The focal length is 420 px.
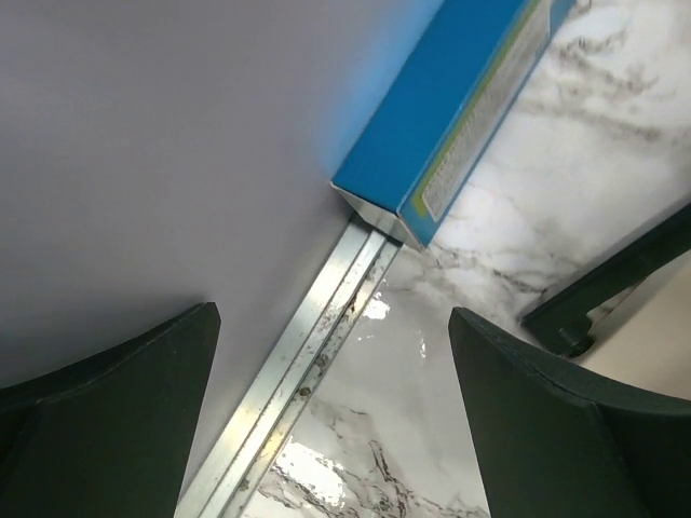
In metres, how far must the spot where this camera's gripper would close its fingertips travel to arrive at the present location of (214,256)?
0.045

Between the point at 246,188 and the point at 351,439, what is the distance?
0.143 metres

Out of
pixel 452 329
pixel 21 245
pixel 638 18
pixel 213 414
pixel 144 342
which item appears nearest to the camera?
pixel 21 245

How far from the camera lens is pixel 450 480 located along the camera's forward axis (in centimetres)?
20.8

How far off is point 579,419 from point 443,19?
0.199 m

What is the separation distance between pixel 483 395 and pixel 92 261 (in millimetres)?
103

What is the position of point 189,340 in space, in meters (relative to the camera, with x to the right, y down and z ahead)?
(-0.048, 0.023, 0.128)

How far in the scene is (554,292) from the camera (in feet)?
0.704

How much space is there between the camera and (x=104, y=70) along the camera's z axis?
7.8 centimetres

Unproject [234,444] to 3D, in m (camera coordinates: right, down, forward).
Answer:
(-0.062, 0.099, 0.231)

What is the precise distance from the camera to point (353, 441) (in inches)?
8.51

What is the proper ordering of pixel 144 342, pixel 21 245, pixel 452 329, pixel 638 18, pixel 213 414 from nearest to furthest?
pixel 21 245
pixel 144 342
pixel 452 329
pixel 213 414
pixel 638 18

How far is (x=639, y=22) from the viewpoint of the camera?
9.07 inches

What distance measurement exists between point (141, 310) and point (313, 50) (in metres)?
0.096

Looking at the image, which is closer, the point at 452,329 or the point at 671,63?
the point at 452,329

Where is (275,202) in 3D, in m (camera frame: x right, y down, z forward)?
(-0.028, -0.024, 0.162)

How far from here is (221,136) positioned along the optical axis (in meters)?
0.116

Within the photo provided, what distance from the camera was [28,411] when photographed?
6.7 cm

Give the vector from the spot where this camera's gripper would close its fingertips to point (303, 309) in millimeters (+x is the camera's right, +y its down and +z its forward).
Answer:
(-19, 7, 97)

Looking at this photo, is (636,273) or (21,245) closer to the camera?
(21,245)

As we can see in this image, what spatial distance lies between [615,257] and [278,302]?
15.1 cm

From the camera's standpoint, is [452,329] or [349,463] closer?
[452,329]

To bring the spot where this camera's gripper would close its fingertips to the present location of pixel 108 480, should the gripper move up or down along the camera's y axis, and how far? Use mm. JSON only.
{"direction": "down", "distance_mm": 26}

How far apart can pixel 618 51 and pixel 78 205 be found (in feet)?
0.886

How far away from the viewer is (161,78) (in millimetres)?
89

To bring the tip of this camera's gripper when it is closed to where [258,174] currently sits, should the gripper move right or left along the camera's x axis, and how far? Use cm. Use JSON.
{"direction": "left", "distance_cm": 2.4}

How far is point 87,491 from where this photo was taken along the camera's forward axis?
80 mm
